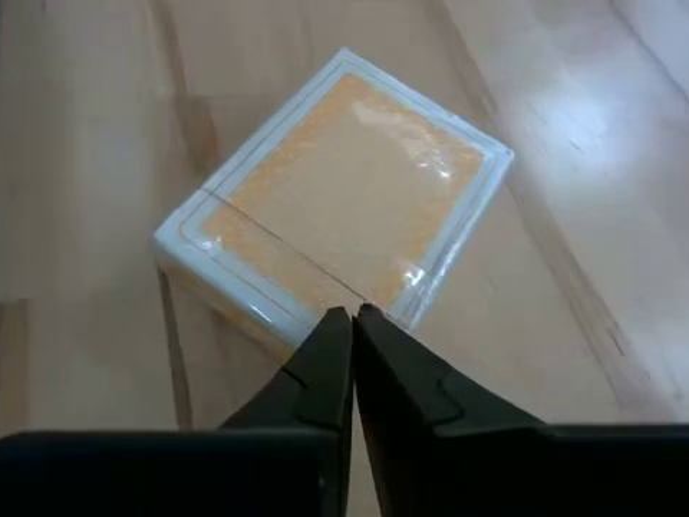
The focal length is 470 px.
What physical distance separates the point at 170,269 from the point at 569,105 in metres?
0.170

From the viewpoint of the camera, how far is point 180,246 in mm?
117

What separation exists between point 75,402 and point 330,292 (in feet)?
0.227

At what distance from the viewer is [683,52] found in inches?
9.08

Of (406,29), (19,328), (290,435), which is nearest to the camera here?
(290,435)

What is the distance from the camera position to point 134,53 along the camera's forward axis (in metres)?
0.160

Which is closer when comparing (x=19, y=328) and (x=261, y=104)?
(x=19, y=328)

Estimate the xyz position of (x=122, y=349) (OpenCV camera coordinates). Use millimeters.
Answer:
(-58, 24, 120)

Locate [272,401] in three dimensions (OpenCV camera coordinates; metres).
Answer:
(-0.010, 0.020, 0.065)

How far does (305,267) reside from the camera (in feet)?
0.400

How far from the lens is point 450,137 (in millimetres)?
149

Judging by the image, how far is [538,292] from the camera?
0.156m

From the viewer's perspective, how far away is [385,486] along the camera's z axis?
8.0 cm

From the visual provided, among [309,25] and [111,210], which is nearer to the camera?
[111,210]

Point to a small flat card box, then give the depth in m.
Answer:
(339, 203), 0.132 m

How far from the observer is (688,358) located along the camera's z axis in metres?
0.159

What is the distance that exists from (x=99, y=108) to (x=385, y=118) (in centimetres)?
9.3
